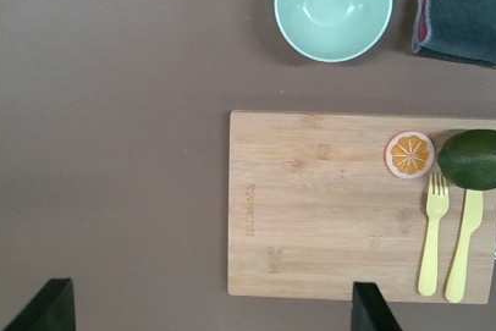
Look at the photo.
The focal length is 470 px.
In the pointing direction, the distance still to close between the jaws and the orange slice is 381 mm.
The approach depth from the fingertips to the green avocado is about 324 mm.
